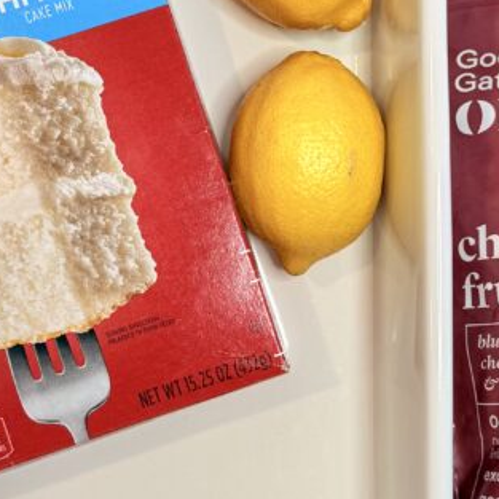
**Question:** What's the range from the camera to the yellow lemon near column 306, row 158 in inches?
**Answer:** 18.6 in

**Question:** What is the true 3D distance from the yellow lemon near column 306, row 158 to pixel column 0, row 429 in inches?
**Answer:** 5.0 in

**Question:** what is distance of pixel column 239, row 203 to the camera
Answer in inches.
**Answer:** 19.4 in

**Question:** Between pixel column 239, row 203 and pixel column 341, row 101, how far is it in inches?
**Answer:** 1.8 in

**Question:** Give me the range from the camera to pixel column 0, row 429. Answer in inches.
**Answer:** 19.1 in

